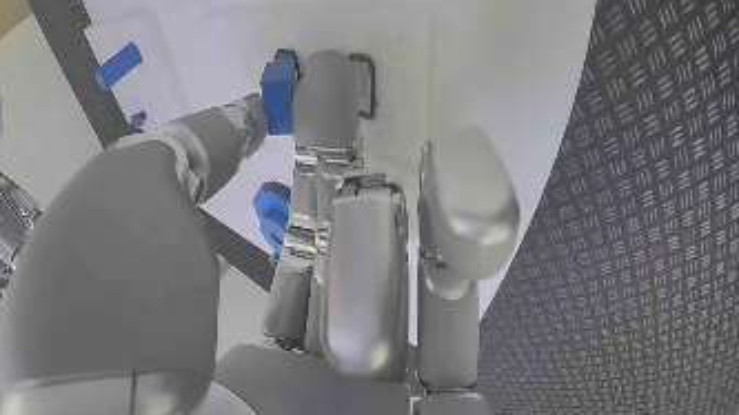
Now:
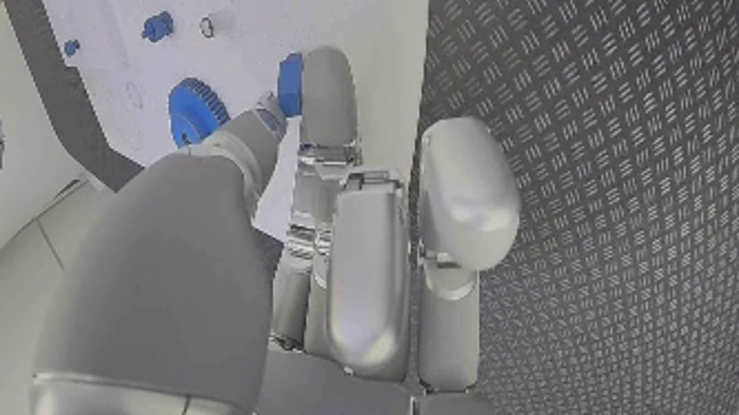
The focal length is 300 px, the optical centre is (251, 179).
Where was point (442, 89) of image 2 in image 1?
[524, 261]
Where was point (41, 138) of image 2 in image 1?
[82, 141]
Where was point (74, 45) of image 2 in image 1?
[142, 118]
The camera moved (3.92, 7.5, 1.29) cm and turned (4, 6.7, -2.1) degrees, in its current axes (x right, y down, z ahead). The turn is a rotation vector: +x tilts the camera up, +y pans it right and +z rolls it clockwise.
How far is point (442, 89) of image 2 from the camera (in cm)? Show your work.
Same point in image 1: (524, 261)
Lens distortion: too large to triangulate
Depth ≈ 10.9 cm
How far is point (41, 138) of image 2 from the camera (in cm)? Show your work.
Same point in image 1: (82, 141)
Lens distortion: too large to triangulate
Depth ≈ 147.9 cm
